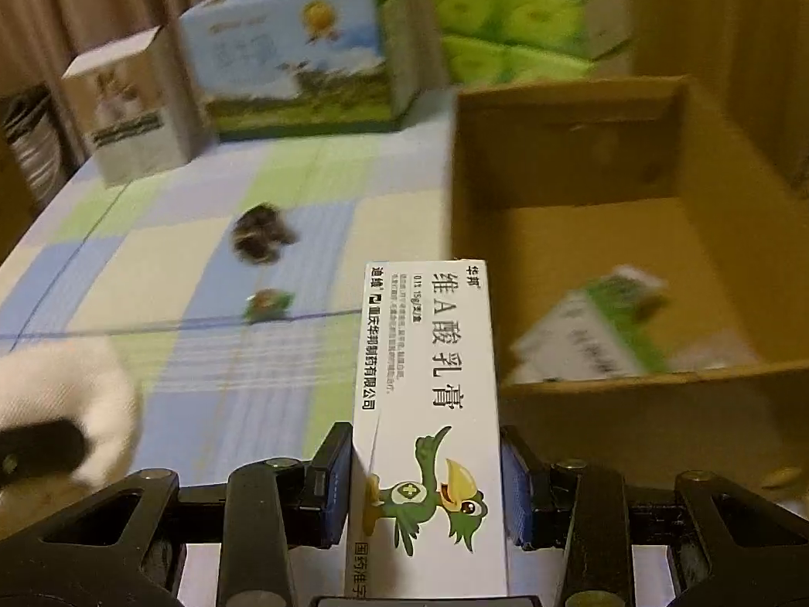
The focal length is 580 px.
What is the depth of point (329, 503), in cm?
9.9
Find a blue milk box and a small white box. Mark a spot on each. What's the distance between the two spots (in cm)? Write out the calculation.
Blue milk box: pixel (299, 52), depth ≈ 65.2 cm
Small white box: pixel (424, 496), depth ≈ 12.4 cm
Offset across the image ≈ 37.7 cm
Depth offset = 65.2 − 12.4 = 52.8 cm
Straight-line distance = √(offset across the image² + depth offset²) = √(37.7² + 52.8²) = 64.9 cm
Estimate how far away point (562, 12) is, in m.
0.58
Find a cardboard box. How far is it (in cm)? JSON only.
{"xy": [127, 94], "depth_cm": 65.1}
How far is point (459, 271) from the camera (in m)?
0.16
